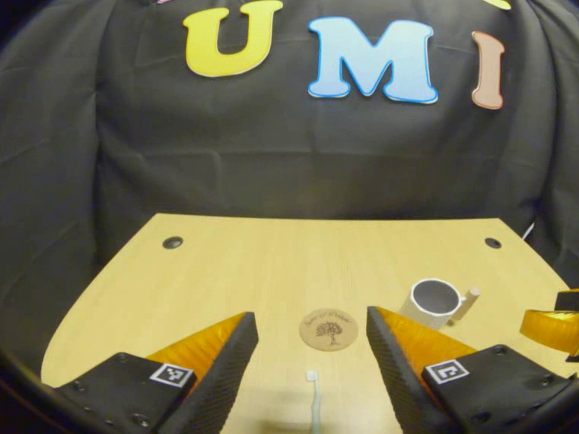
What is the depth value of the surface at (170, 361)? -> 8cm.
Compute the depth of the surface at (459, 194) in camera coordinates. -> 63cm.
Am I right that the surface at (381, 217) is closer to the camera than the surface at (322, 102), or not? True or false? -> False.
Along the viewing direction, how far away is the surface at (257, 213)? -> 73cm.
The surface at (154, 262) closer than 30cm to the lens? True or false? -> False.
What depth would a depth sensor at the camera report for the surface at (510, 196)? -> 59cm.
